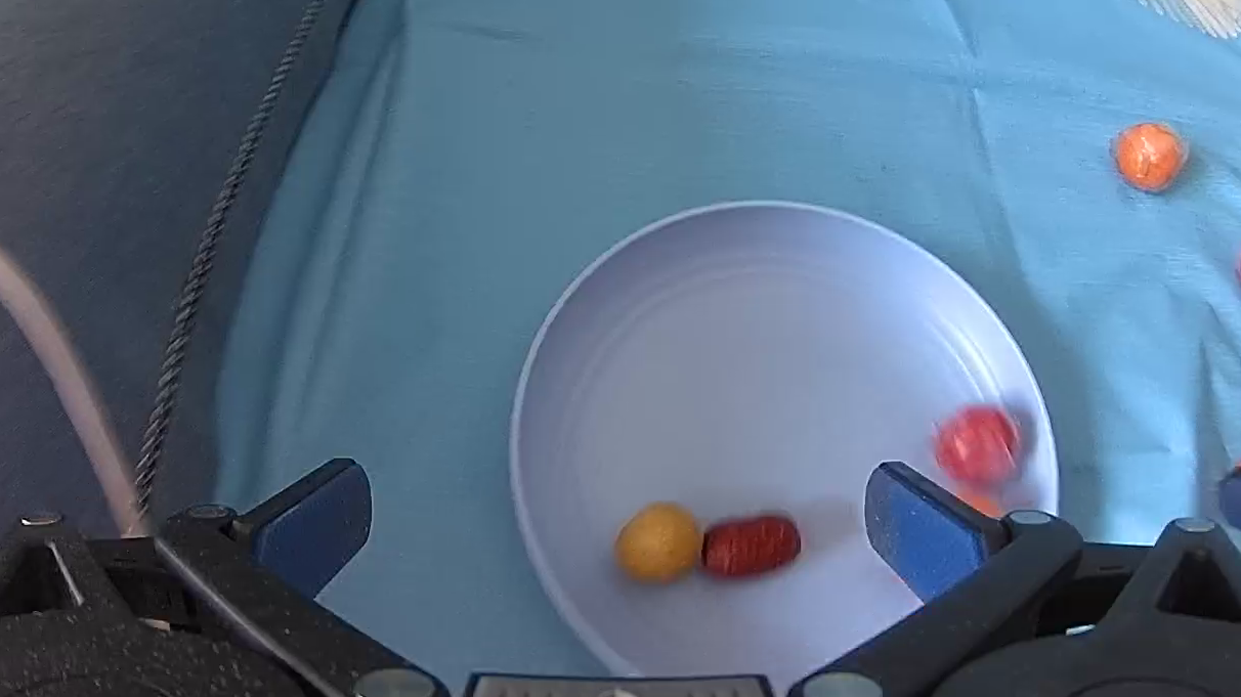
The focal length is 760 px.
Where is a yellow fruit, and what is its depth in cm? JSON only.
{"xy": [658, 545], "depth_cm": 22.5}
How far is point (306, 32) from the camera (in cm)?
32.0
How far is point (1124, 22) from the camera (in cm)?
42.0
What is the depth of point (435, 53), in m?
0.34
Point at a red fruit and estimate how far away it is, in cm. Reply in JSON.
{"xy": [756, 545], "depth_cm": 22.6}
